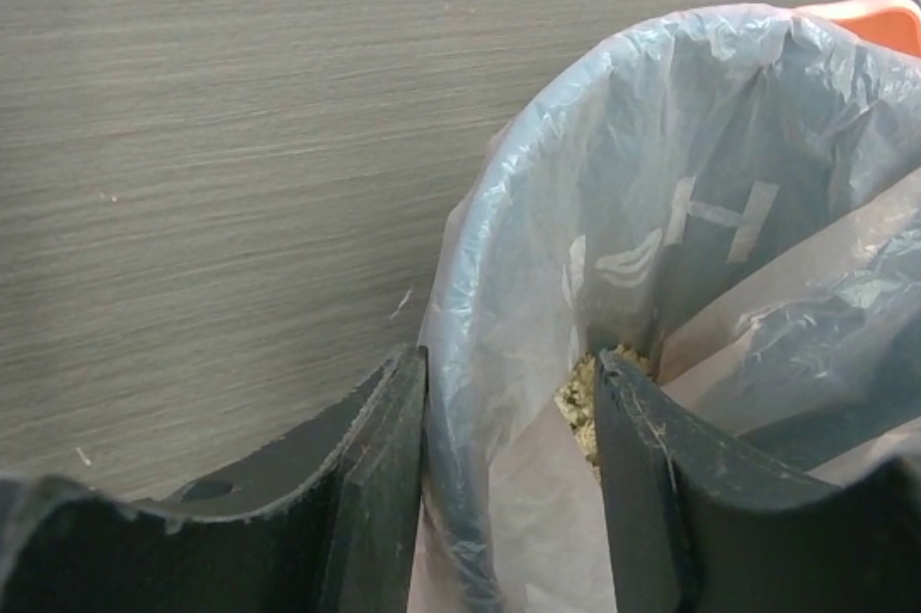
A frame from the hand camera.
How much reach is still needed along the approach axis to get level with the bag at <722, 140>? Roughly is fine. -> Looks like 11 centimetres.
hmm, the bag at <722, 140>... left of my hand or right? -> Right!
